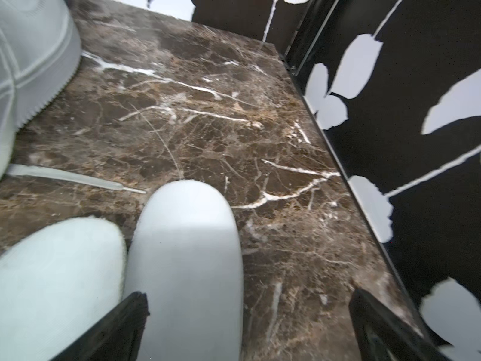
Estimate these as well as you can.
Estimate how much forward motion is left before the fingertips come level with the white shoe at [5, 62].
approx. 3.8 inches
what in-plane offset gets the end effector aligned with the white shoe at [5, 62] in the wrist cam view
left: 6.6 inches and up: 3.8 inches
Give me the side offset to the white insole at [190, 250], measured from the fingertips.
left: 1.6 inches
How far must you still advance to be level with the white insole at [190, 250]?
approx. 1.8 inches
